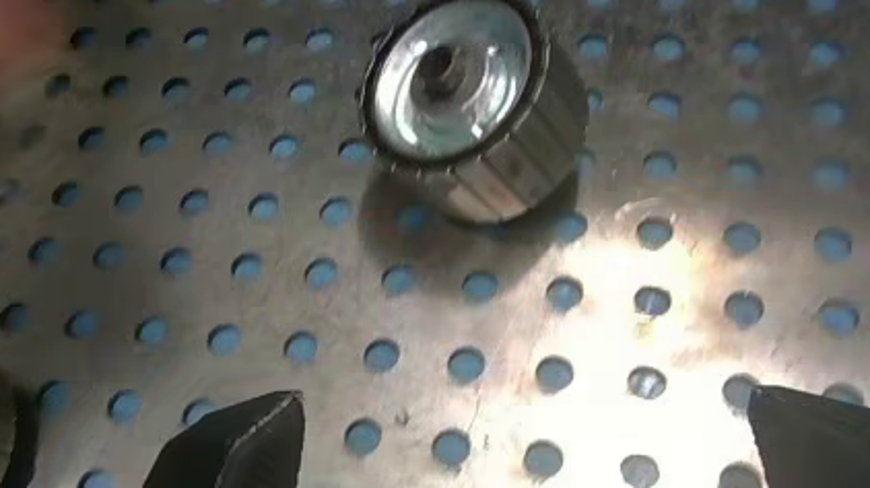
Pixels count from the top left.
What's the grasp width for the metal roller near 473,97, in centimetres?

3.3

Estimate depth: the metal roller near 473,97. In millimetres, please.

133

